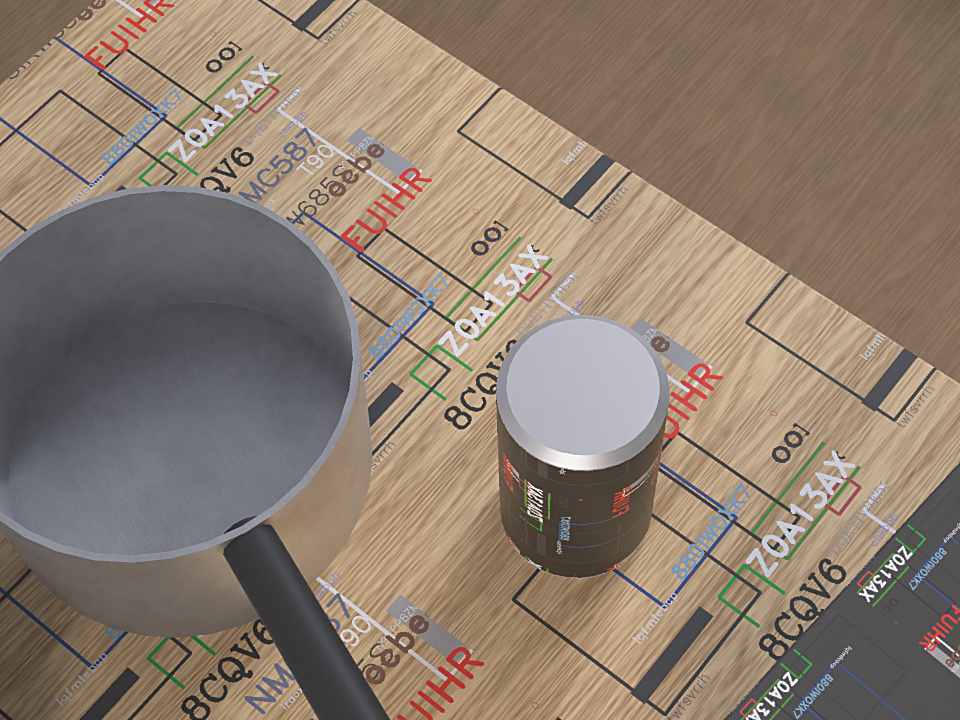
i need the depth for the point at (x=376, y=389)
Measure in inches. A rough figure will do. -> 32 inches
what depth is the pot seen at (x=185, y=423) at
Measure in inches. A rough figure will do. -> 32 inches
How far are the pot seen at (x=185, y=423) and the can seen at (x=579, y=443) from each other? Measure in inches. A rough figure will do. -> 9 inches
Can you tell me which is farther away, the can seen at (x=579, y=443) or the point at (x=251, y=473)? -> the point at (x=251, y=473)
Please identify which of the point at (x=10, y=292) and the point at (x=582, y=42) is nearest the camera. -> the point at (x=10, y=292)
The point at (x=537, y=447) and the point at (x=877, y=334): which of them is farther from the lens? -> the point at (x=877, y=334)
